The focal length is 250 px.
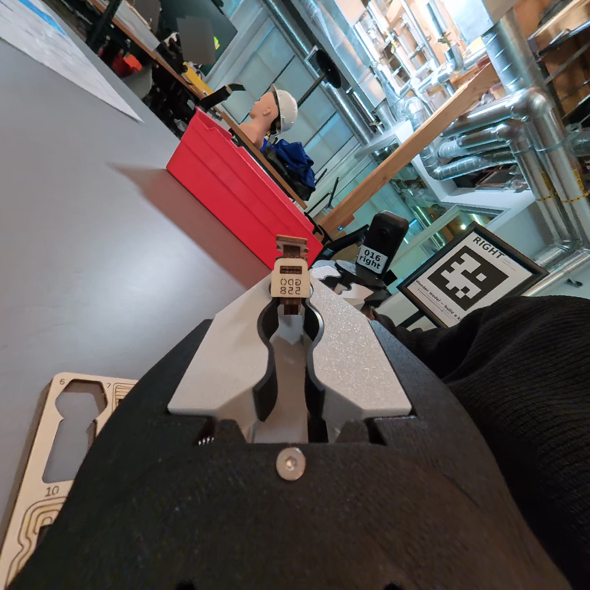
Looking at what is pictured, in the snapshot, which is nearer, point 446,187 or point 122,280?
point 122,280

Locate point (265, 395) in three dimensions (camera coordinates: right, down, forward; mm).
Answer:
(-8, 29, 72)

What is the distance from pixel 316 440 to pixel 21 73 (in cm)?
48.6

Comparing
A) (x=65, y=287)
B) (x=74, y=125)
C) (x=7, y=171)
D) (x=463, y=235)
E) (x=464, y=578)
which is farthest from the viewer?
(x=463, y=235)

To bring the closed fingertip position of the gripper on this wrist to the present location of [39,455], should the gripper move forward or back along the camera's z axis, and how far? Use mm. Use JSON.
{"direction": "back", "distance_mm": 59}

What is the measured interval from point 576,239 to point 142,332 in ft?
11.831

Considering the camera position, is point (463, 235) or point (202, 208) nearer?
point (202, 208)

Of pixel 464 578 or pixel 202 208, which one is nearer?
pixel 464 578

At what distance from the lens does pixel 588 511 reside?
165 millimetres

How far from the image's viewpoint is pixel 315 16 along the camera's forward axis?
3.882 meters

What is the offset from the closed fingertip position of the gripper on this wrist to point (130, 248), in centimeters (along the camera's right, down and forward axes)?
(-14.0, -2.5, 5.8)

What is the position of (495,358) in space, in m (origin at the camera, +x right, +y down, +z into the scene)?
(0.233, 0.074, 0.287)

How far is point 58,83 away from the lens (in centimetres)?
31.1

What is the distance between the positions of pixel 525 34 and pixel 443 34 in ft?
2.417

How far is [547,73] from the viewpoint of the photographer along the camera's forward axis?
214.0 cm

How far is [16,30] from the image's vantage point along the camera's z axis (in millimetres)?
317

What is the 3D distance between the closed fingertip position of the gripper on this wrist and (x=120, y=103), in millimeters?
528

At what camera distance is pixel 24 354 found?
4.37 inches

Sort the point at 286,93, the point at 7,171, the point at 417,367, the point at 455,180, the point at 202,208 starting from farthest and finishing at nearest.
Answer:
the point at 455,180 → the point at 286,93 → the point at 202,208 → the point at 7,171 → the point at 417,367

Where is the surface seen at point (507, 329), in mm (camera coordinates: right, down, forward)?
(272, 45, 316)

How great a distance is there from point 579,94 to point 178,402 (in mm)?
3998

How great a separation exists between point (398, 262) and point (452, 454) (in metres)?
4.350

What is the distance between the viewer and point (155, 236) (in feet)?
0.830

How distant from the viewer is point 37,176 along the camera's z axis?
7.30 inches

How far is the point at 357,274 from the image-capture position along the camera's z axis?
322mm

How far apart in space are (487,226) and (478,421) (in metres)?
3.299

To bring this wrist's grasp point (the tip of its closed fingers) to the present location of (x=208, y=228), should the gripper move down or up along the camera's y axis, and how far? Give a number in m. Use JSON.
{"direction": "up", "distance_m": 0.086}
